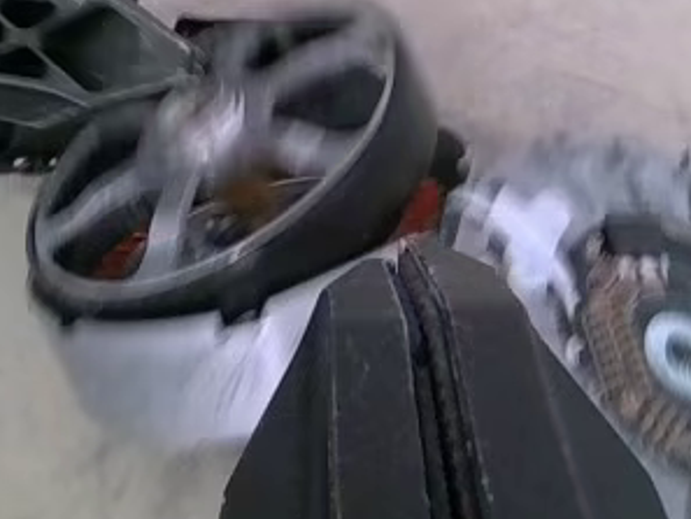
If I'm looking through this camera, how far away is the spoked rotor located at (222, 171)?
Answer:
roughly 6.6 in
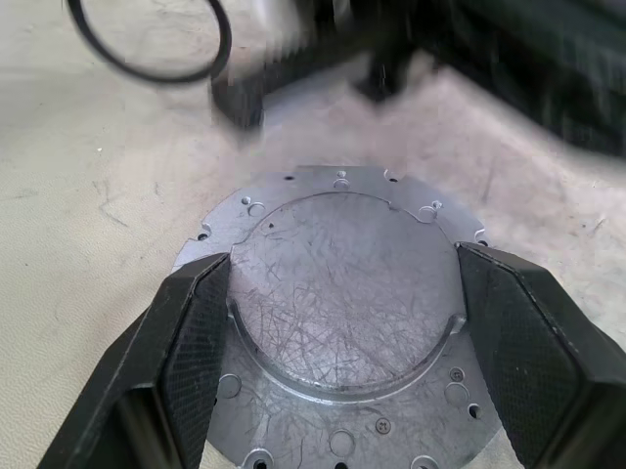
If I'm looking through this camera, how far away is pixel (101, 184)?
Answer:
roughly 6.8 in
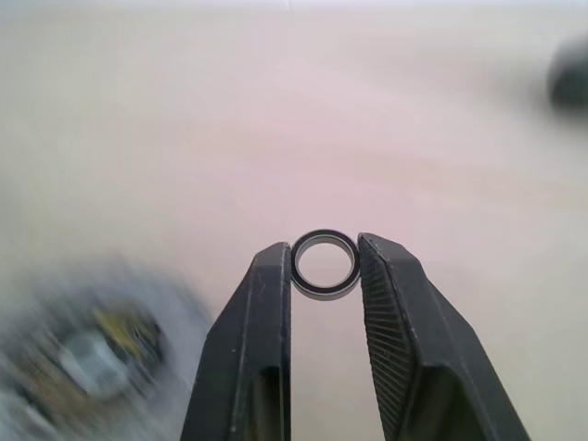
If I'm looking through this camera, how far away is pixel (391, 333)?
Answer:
roughly 2.7 in
